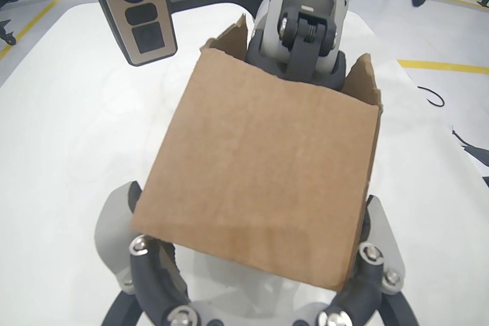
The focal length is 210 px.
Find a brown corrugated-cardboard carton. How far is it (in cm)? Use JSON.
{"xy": [260, 172], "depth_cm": 7.6}
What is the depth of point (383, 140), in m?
0.237
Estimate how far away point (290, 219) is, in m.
0.075
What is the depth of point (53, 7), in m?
1.707
